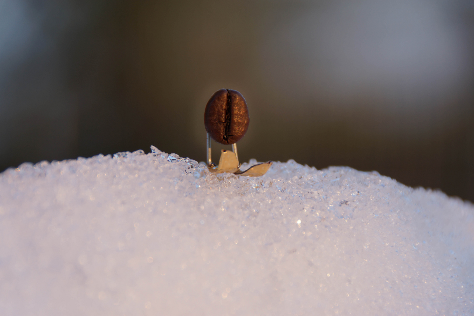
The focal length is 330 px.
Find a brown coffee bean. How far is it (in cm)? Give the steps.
Position in the image: (226, 116)
Edge pixels: (226, 89), (226, 144)
Size in pixels = 144 - 89 = 55 px
Physical size ≈ 1.0 cm
Depth = focal length * physical size / size in pixels = 330 * 1.0 / 55 = 6.0 cm
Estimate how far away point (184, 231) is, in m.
0.047
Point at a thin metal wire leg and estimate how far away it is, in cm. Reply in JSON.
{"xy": [208, 149], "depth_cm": 6.7}
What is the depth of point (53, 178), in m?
0.049
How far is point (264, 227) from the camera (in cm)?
5.2
